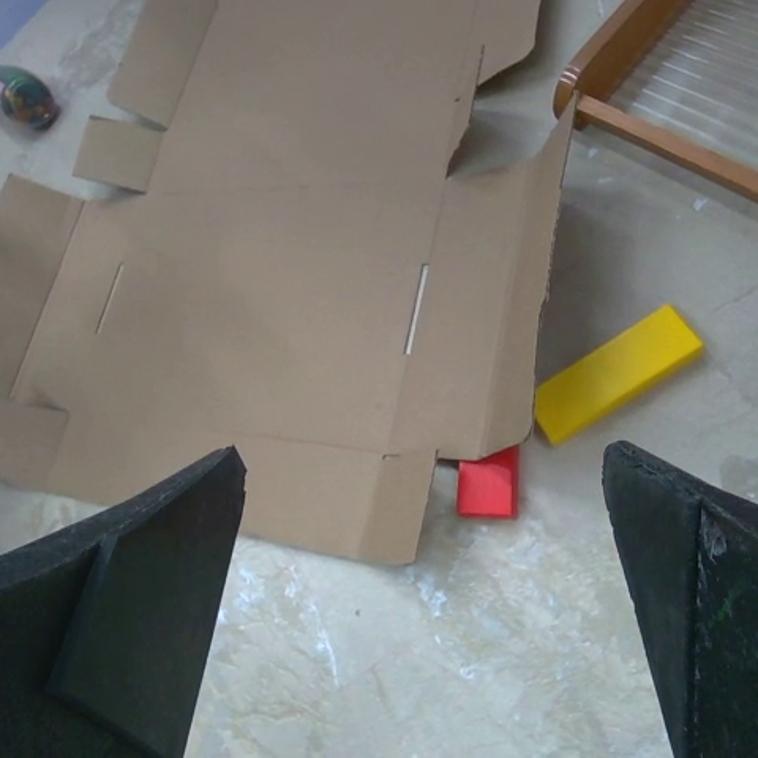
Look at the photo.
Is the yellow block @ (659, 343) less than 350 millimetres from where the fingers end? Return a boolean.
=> true
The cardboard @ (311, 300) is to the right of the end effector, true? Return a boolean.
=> false
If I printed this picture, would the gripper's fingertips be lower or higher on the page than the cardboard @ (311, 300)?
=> lower
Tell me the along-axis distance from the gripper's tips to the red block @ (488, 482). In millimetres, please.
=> 76 millimetres
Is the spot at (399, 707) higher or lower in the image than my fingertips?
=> lower
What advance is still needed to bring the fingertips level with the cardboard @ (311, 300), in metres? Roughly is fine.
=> 0.22 metres
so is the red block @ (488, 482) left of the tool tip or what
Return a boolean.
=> false
